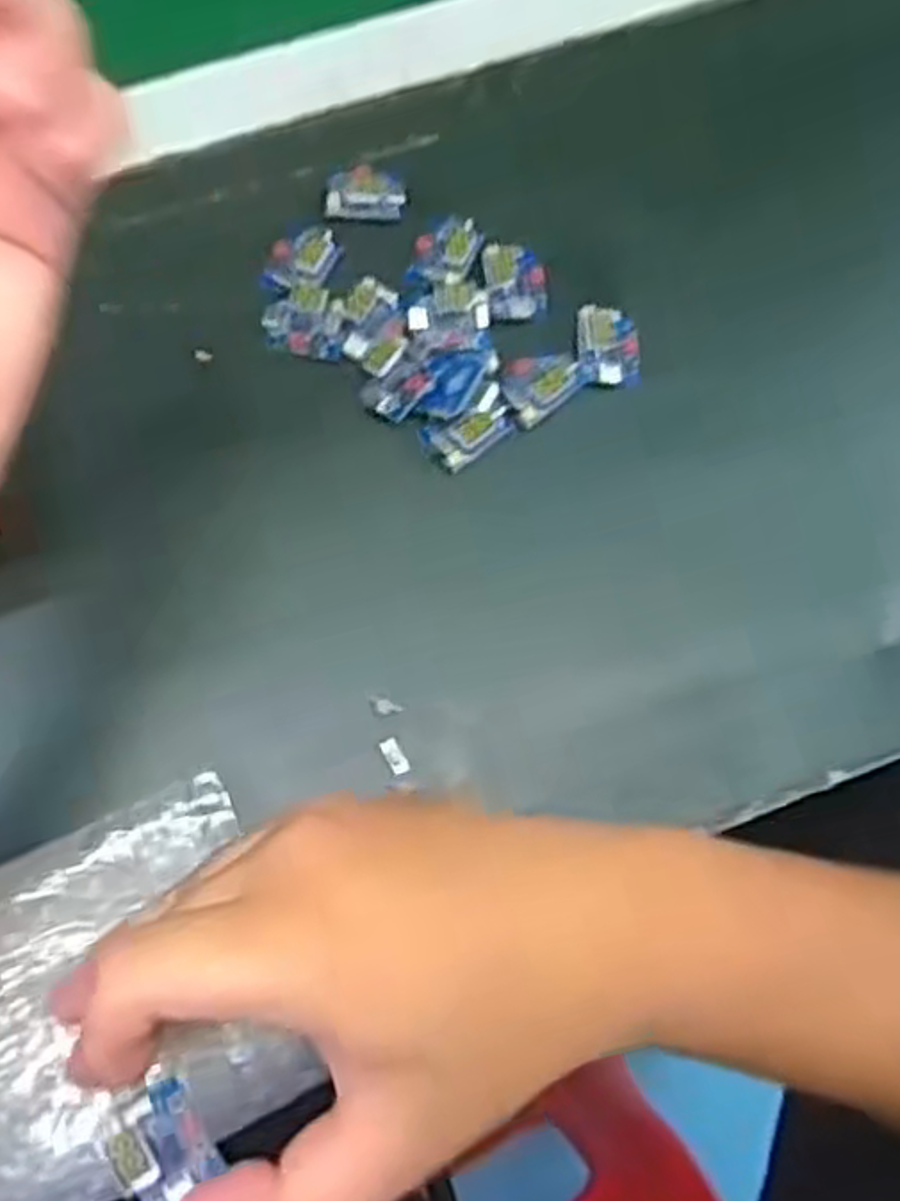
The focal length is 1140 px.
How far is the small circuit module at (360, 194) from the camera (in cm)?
43.5
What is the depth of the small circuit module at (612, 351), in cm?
41.4
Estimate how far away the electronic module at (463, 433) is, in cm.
40.2
